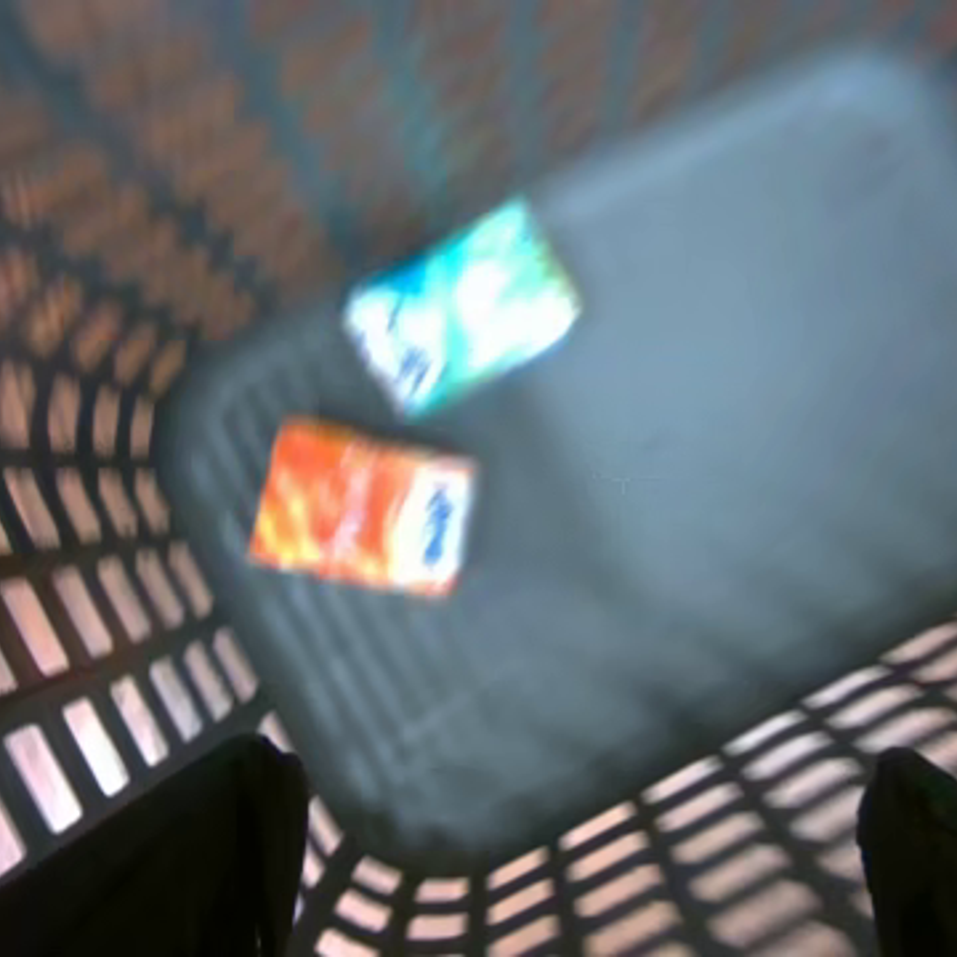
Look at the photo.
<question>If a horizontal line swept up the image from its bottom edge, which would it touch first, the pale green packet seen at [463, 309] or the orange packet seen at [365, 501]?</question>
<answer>The orange packet.</answer>
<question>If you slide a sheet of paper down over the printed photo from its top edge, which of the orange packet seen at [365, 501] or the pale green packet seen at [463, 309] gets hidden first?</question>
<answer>The pale green packet.</answer>
